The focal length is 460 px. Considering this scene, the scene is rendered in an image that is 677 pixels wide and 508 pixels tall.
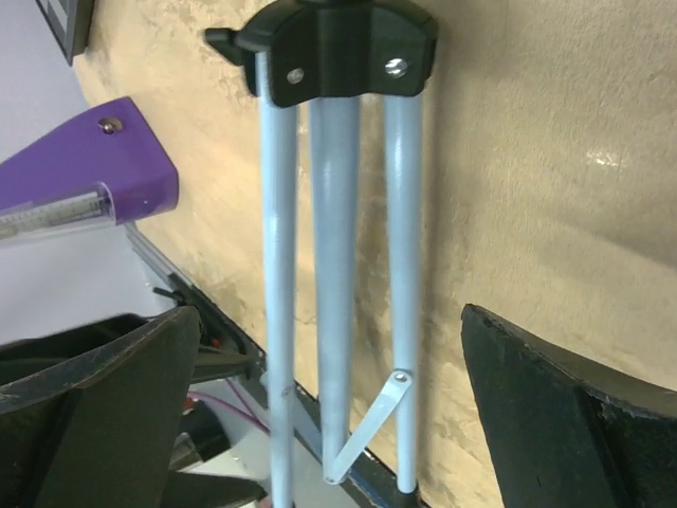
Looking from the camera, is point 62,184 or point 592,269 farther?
point 62,184

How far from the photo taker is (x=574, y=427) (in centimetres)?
8.0

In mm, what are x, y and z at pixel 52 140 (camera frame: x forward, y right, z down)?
(428, -271, -108)

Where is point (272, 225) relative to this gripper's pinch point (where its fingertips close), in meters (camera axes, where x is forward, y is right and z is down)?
(0.028, -0.021, -0.039)

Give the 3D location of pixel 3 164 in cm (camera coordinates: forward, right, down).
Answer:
(41.0, -30.5, -8.1)

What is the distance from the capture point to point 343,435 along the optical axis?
27.0 centimetres

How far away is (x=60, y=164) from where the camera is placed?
16.67 inches

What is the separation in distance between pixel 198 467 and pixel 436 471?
0.748 metres

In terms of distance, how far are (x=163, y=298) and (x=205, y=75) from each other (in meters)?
0.543

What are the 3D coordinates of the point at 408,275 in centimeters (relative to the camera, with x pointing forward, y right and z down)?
(19.6, 3.0, 0.9)

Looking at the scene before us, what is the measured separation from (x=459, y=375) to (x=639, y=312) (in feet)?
0.365

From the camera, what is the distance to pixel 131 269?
0.824 meters

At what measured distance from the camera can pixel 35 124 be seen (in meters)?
0.638

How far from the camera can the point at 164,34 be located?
33.8cm

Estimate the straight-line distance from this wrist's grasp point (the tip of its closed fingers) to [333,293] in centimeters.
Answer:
6.3

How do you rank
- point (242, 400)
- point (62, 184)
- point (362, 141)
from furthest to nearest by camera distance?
1. point (242, 400)
2. point (62, 184)
3. point (362, 141)

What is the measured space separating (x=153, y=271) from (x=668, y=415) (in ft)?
2.541

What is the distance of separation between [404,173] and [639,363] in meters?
0.108

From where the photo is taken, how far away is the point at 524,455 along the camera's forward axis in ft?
0.333

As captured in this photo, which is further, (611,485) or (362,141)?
(362,141)

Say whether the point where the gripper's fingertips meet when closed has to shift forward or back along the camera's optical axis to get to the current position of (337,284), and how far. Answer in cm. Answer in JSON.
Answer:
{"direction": "forward", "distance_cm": 5.8}

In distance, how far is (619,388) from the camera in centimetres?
8.2

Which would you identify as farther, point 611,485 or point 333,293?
point 333,293

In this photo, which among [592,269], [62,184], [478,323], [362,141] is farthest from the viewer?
[62,184]

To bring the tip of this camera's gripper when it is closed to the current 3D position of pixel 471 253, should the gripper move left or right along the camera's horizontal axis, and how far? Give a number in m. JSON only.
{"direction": "right", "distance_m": 0.062}

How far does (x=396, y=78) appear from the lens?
0.142m

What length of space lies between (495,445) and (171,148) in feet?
1.336
